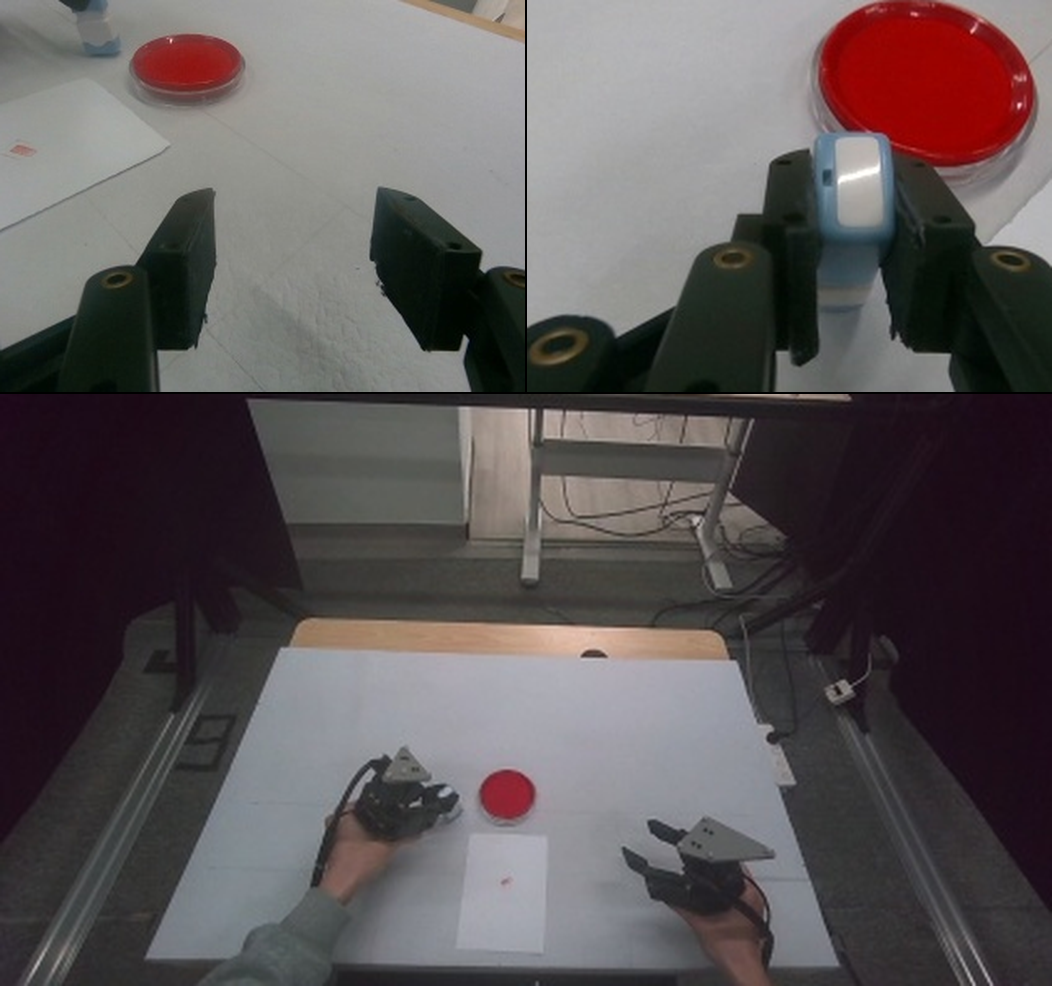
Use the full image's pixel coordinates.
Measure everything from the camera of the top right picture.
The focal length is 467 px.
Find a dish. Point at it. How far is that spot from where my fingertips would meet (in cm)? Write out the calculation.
Where the fingertips would meet: at (835, 215), depth ≈ 10.8 cm
Dish: at (924, 76), depth ≈ 16.2 cm
Forward = object depth − fingertip depth = 16.2 − 10.8 = 5.4 cm
Right of the fingertips ≈ 3.4 cm
Down from the fingertips ≈ -5.1 cm
Total distance = √(forward² + right² + down²) = √(5.4² + 3.4² + (-5.1)²) = 8.2 cm
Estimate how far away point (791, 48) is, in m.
0.18
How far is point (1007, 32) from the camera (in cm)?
19.4
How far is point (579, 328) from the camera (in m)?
0.06
